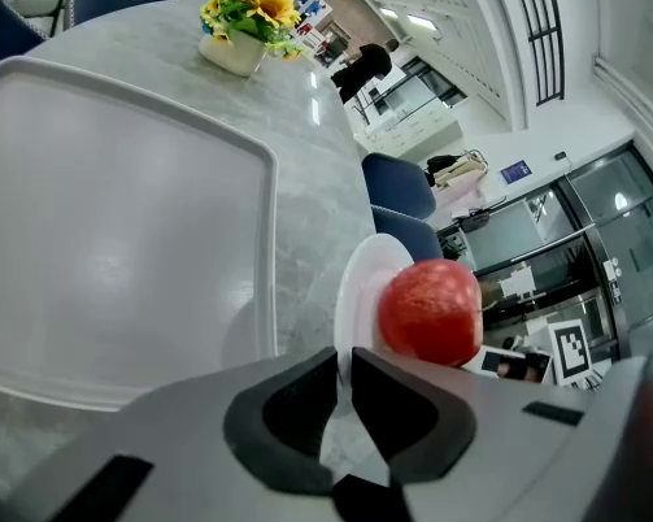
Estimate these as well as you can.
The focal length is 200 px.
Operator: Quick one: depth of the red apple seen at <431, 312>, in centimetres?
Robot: about 11.6 centimetres
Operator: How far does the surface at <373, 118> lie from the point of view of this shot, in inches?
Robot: about 140.2 inches
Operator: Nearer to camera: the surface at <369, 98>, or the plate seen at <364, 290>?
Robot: the plate seen at <364, 290>
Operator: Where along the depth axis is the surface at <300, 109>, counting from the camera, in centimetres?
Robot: about 38.1 centimetres
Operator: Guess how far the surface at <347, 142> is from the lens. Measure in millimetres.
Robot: about 490 millimetres
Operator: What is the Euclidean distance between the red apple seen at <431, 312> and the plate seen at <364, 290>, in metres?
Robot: about 0.047 metres
